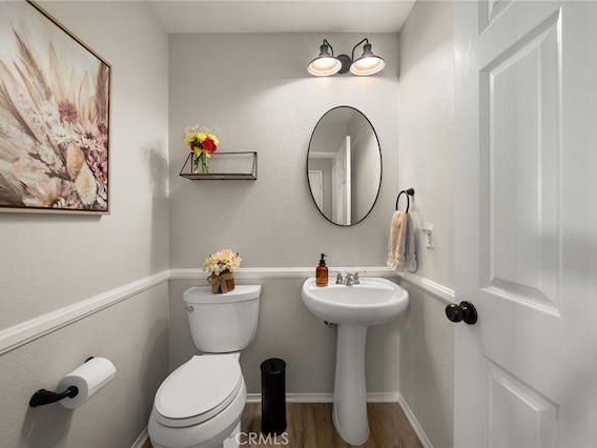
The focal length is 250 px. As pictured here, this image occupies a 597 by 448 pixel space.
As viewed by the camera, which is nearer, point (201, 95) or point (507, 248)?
point (507, 248)

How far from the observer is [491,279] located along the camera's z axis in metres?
0.67

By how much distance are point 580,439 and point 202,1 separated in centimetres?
220

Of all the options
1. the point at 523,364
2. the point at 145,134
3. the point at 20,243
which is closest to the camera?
the point at 523,364

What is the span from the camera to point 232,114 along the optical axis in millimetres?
1673

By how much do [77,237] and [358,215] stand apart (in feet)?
4.77

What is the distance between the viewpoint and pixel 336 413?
1446mm

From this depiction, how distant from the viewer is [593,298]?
435 mm

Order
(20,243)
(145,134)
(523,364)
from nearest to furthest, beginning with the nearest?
(523,364) → (20,243) → (145,134)

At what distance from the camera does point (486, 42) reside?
68 centimetres

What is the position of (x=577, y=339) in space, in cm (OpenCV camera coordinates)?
(51, 21, 46)

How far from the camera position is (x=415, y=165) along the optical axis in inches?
58.2

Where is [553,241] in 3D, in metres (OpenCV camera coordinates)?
(0.51, 0.04, 0.51)

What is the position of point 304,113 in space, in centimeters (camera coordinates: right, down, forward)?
(4, -74, 168)

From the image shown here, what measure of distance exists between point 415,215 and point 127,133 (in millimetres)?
1621

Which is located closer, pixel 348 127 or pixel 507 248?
pixel 507 248

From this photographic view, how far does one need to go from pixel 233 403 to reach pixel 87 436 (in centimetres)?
60

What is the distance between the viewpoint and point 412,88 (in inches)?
59.3

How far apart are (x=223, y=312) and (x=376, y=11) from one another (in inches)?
78.5

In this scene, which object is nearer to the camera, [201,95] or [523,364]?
[523,364]

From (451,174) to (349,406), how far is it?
131cm

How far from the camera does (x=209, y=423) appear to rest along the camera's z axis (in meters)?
0.96

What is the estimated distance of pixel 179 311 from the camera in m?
1.67
